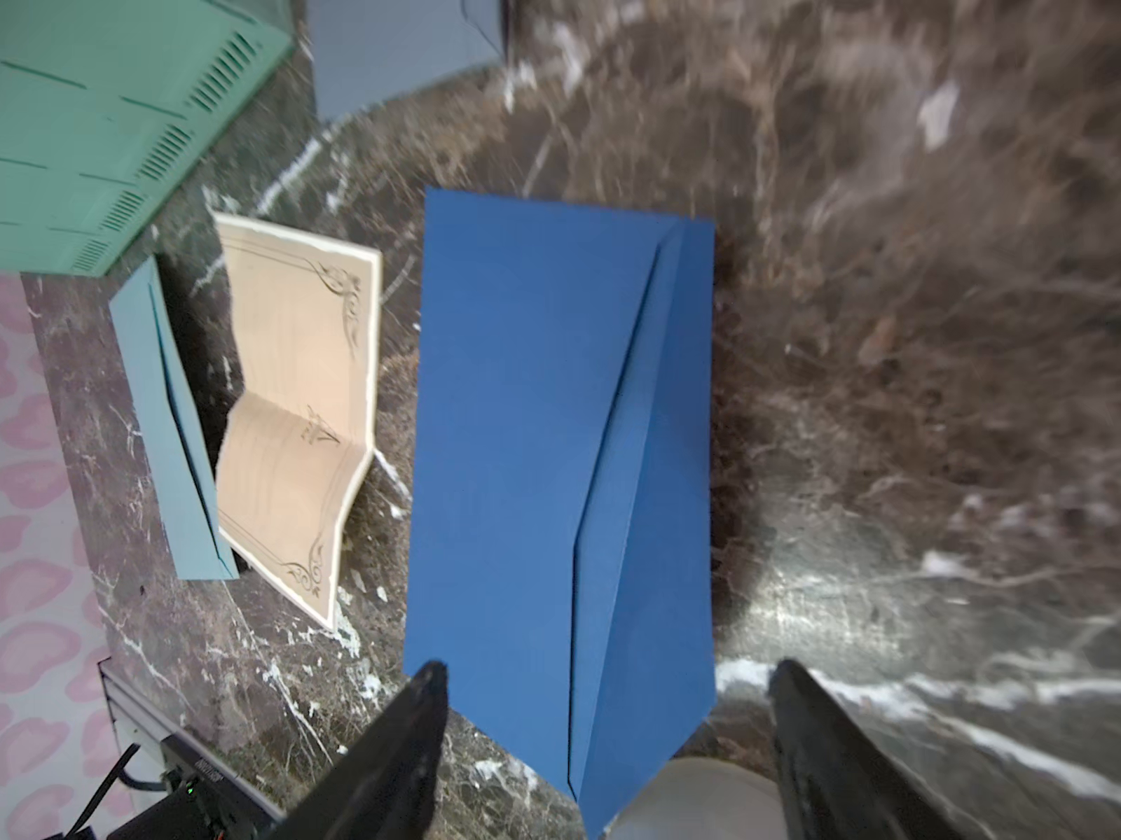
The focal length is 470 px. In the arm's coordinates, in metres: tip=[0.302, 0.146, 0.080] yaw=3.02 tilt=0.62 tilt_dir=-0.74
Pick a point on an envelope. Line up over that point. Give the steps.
Envelope: pixel (558, 587)
Going straight down, the gripper lands at: (703, 578)
Offset right in the picture ≈ -0.055 m
Offset up in the picture ≈ -0.015 m
Picture right, in the arm's axes = (cos(yaw), sin(yaw)) = (cos(3.02), sin(3.02)) = (-0.993, 0.121)
Picture up, in the arm's axes = (-sin(yaw), cos(yaw)) = (-0.121, -0.993)
Move = offset right · picture right + offset up · picture up = -0.055 · (-0.993, 0.121) + (-0.015) · (-0.121, -0.993) = (0.056, 0.008) m
New position = tip + move = (0.302, 0.146) + (0.056, 0.008) = (0.358, 0.154) m
Distance to move = √(0.056² + 0.008²) = 0.057 m
Lined up before moving (within 0.02 m)? 0.057 ≥ 0.02, so no
